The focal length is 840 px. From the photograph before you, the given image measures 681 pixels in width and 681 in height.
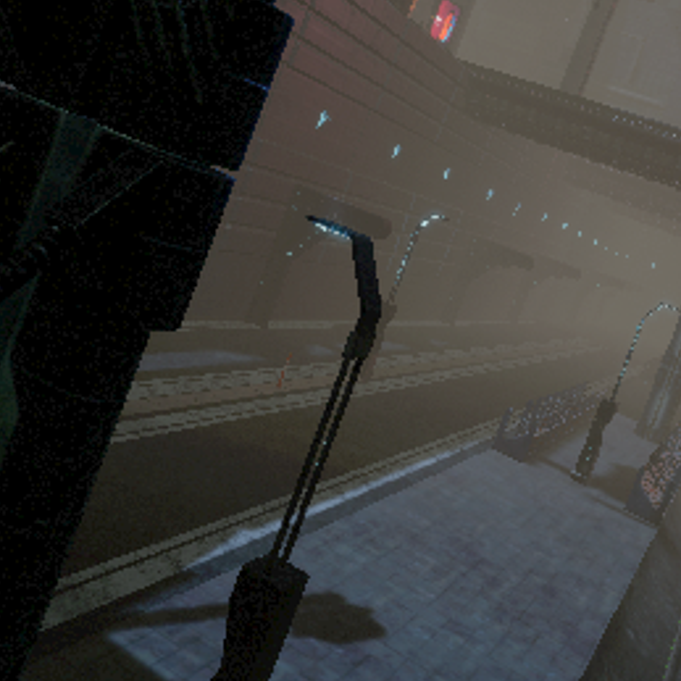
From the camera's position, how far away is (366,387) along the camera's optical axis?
1031 inches

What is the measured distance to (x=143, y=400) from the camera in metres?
18.8

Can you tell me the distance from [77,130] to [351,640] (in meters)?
10.5

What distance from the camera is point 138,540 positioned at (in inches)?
528

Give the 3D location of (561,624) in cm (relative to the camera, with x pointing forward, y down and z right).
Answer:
(1515, 489, 396)

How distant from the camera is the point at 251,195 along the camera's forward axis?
1043 inches

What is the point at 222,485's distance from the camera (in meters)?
16.2

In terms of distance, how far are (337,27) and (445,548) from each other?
56.4 feet

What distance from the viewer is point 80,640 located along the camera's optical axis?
35.6 ft

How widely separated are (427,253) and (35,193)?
121 feet

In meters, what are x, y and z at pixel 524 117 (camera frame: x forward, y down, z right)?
(34.72, -9.68, 8.01)

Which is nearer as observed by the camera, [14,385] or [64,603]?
[14,385]

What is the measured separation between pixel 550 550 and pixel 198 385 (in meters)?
9.00

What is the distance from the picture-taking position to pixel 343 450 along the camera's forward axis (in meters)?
20.0

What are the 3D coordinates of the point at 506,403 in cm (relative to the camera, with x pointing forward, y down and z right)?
(3080, 221, 619)

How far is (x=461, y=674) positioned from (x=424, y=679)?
71 centimetres

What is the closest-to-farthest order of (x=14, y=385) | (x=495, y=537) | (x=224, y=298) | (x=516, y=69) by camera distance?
(x=14, y=385)
(x=495, y=537)
(x=224, y=298)
(x=516, y=69)

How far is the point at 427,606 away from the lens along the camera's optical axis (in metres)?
14.3

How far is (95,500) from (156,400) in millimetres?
5106

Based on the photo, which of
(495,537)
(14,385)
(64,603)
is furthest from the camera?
(495,537)

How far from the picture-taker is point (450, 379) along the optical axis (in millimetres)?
31448
